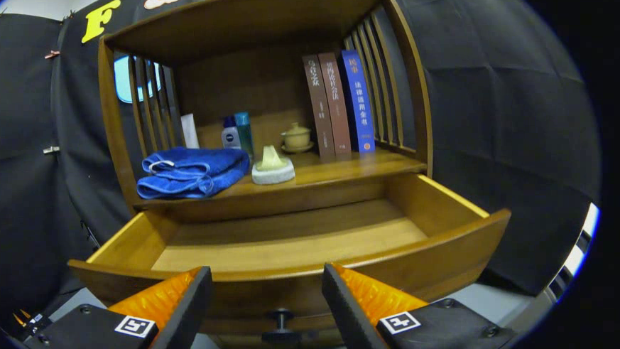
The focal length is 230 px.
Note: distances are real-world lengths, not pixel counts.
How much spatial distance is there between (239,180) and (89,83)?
1.15 meters

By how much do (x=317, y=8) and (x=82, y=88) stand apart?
1.23 meters

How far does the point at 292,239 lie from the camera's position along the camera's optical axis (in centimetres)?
40.0

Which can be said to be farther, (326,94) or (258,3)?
(326,94)

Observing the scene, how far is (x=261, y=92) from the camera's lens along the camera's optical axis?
62.0 centimetres

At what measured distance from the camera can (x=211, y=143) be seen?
64.6cm

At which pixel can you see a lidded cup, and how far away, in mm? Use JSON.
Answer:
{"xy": [296, 137], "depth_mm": 571}

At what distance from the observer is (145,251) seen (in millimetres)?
310

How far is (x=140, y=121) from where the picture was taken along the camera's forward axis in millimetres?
368

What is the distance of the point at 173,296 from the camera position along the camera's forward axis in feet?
0.28

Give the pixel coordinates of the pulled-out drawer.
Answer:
(297, 266)

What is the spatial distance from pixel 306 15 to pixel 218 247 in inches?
22.59

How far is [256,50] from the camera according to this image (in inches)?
22.88

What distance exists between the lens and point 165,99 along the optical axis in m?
0.49

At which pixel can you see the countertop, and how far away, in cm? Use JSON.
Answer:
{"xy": [347, 168], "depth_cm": 40.7}

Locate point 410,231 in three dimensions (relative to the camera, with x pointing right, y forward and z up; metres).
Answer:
(0.184, 0.377, -0.113)

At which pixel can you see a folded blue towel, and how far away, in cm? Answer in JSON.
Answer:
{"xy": [192, 171], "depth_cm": 35.7}

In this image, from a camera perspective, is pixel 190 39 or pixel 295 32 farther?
pixel 295 32

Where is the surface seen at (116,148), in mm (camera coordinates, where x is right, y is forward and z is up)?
(-325, 294, 54)

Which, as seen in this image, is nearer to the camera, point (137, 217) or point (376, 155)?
point (137, 217)

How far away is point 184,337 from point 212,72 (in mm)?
713
